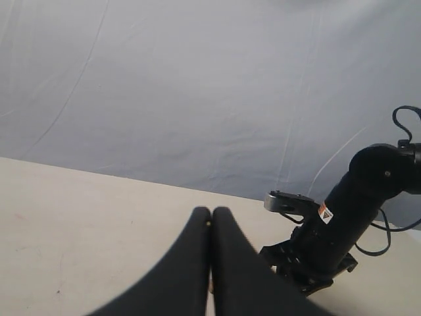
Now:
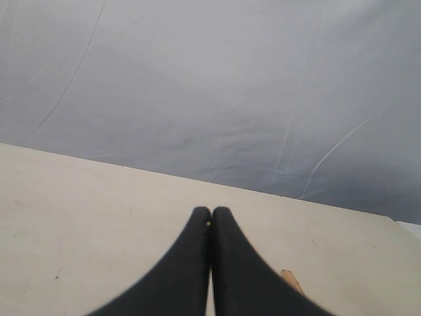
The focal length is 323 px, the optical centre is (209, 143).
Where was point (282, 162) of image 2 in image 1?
[283, 170]
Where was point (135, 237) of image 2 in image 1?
[137, 249]
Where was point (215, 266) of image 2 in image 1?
on the gripper
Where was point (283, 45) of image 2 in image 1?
[280, 54]
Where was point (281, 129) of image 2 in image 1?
[280, 137]
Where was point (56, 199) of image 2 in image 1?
[57, 213]
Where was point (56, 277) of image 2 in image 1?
[58, 291]
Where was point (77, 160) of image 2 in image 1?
[78, 172]
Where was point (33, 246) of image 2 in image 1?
[34, 260]
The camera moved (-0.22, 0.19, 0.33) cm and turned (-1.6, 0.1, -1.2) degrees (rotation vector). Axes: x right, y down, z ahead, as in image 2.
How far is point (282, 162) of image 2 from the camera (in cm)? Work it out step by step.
Match in image 1: (283, 170)
Lens distortion: small
Corrected for the turn = (283, 170) rotated by (1.6, -0.1, 1.2) degrees = (282, 162)
Shift in x = 282 - 282 = 0 px, too small to triangulate
Depth ≈ 100.8 cm
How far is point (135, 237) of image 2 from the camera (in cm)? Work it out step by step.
Match in image 1: (137, 249)
Lens distortion: small
Corrected for the turn = (137, 249) rotated by (1.6, -0.1, 1.2) degrees = (135, 238)
Shift in y = 238 - 237 = 1 px, too small to triangulate
Depth ≈ 49.0 cm
